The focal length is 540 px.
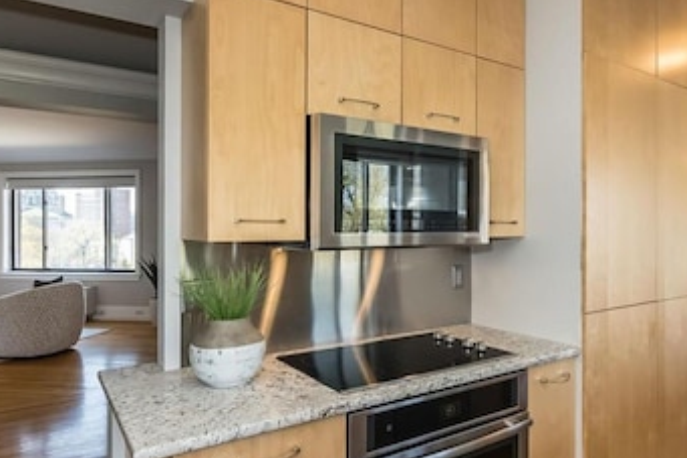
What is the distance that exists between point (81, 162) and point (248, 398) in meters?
8.23

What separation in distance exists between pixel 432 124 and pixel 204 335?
112 centimetres

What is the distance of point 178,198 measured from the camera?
200 cm

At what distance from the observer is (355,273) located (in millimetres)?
2330

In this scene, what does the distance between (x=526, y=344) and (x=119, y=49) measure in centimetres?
268

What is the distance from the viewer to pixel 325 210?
179cm

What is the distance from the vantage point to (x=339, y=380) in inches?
69.6

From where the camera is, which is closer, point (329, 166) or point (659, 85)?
point (329, 166)

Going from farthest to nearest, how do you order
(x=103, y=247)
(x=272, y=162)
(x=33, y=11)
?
(x=103, y=247) → (x=33, y=11) → (x=272, y=162)

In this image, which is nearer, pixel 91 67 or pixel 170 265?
pixel 170 265

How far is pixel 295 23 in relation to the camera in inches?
70.6

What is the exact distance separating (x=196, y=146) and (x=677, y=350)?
2.31m

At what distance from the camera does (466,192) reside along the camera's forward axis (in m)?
2.11

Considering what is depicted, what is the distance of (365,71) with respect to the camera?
75.8 inches

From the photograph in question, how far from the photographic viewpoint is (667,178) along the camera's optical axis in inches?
92.6

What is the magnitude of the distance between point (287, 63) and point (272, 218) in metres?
0.50

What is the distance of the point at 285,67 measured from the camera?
70.0 inches

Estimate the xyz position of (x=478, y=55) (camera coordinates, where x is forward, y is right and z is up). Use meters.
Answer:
(2.19, 0.58, 0.73)

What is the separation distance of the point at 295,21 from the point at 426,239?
88 cm

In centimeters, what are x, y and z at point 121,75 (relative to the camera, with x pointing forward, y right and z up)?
(327, -122, 87)

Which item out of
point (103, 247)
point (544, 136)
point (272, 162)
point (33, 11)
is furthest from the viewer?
point (103, 247)

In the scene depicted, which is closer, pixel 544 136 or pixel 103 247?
pixel 544 136

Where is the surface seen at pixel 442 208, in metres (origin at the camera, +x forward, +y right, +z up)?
(2.05, 0.39, 0.08)
